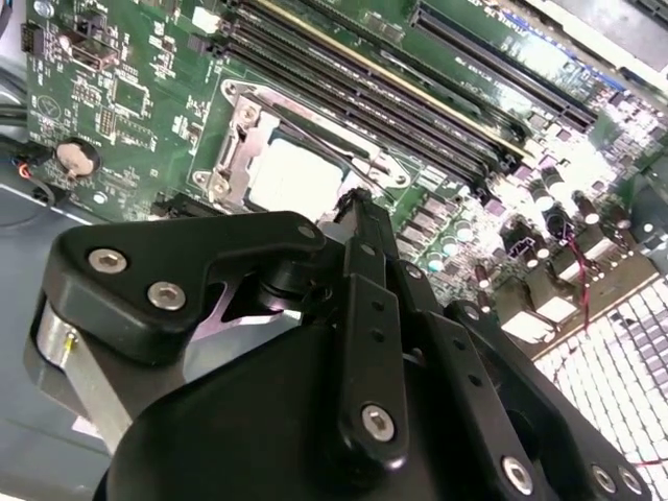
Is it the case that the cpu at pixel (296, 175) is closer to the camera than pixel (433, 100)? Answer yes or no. No.
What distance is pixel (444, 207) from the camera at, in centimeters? About 21.6cm.
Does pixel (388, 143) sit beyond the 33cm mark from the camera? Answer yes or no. No.
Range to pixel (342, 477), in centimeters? About 6.2cm.
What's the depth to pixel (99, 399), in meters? About 0.071m.
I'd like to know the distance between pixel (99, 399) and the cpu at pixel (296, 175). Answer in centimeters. About 15.7cm.
